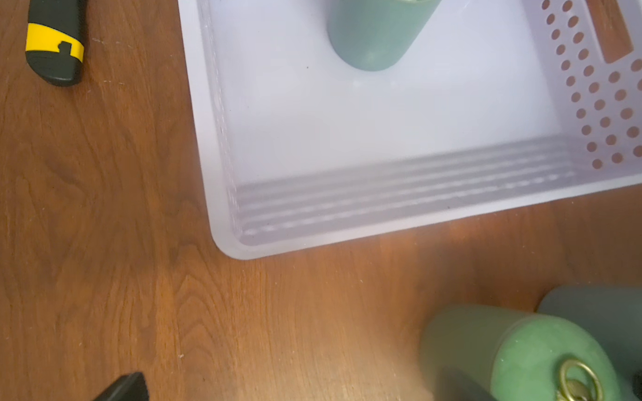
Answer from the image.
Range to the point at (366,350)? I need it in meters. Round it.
0.25
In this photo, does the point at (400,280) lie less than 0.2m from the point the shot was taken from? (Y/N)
N
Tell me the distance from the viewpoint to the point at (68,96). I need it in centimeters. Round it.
24
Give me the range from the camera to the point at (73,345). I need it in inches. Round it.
8
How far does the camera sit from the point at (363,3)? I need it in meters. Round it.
0.23
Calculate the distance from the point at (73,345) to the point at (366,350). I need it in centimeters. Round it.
22
